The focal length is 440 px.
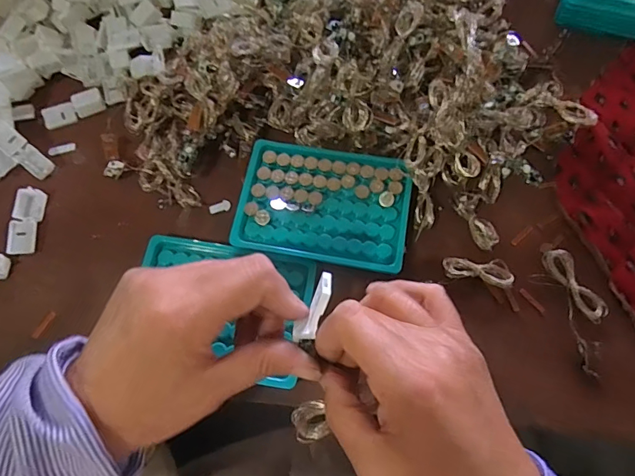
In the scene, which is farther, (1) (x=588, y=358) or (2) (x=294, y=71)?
(2) (x=294, y=71)

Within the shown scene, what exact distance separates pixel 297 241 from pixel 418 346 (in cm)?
15.8

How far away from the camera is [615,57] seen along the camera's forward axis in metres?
0.40

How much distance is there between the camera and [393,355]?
0.644 ft

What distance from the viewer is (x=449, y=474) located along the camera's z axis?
7.30 inches

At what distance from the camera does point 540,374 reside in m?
0.32

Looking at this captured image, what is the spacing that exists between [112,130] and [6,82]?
98mm

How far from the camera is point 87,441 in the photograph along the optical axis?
203 mm

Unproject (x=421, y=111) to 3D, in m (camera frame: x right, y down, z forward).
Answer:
(0.083, -0.101, 0.353)

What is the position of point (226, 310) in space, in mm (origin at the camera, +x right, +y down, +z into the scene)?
(-42, 34, 205)

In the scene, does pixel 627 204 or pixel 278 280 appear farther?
pixel 627 204

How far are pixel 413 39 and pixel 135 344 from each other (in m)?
0.31

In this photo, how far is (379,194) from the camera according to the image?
1.150ft

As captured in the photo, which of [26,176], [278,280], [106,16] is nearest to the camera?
[278,280]

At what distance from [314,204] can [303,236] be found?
28 millimetres

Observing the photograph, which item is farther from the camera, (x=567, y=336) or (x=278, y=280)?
(x=567, y=336)

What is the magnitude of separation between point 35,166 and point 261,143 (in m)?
0.20

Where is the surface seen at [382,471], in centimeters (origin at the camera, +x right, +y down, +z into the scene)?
(2.9, 10.5, 19.8)

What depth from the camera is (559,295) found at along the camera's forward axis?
33.0 cm

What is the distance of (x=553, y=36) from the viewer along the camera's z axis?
0.40 meters

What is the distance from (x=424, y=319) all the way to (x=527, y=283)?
0.490 feet

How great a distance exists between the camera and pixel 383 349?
19.8 cm

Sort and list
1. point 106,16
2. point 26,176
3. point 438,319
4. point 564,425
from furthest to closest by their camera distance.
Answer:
point 106,16, point 26,176, point 564,425, point 438,319
